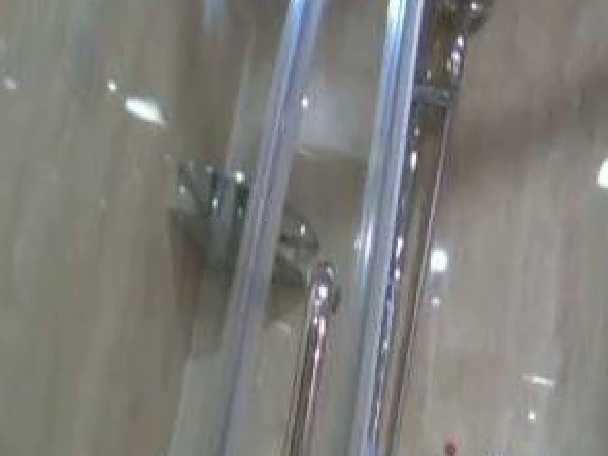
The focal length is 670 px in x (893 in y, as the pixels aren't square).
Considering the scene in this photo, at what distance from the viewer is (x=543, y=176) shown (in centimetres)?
119.2

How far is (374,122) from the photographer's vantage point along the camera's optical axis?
445mm

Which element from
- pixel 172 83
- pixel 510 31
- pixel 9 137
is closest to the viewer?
pixel 9 137

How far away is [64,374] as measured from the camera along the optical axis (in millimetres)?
811

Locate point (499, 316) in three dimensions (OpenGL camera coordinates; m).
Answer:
(0.309, -0.110, -1.123)

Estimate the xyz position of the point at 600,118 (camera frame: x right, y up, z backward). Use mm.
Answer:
(485, 130, -1209)

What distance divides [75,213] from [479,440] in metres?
0.66

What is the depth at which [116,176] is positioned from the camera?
0.91m

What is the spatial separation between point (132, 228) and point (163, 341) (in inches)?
7.25

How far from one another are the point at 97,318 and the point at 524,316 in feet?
2.20

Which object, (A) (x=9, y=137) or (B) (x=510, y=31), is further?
(B) (x=510, y=31)

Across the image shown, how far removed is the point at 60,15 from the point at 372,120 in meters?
0.49

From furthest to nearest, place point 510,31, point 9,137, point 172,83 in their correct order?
point 510,31 → point 172,83 → point 9,137

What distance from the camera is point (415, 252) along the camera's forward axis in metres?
1.17

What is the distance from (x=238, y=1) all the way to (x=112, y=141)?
0.49 meters

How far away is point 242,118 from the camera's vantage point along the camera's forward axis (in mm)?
1320

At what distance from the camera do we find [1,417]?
69.5cm

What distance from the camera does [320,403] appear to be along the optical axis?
388 mm

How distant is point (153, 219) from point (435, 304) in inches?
18.70

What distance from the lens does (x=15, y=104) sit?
70.8 cm

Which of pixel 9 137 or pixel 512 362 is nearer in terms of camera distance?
pixel 9 137

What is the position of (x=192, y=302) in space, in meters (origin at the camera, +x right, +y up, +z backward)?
(-0.201, -0.100, -1.177)
